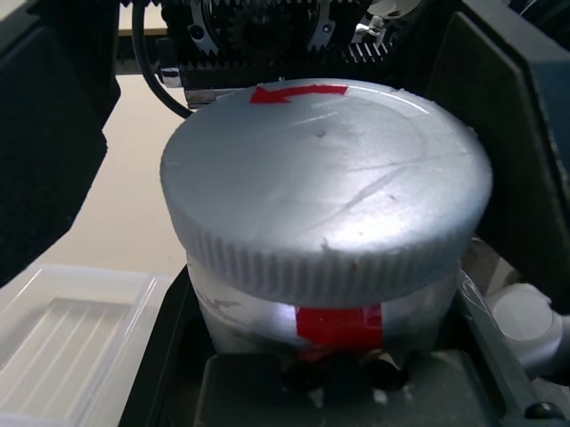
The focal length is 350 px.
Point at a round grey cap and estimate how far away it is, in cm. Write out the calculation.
Location: (329, 187)
Edge pixels: (164, 193), (489, 193)
Size in the image = 489 - 164 = 325 px
True size ≈ 5.4 cm
Depth = focal length · true size / size in the image = 350 · 5.4 / 325 = 5.8 cm
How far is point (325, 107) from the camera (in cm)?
7.2
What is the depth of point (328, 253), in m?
0.050
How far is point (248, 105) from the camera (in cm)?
7.4
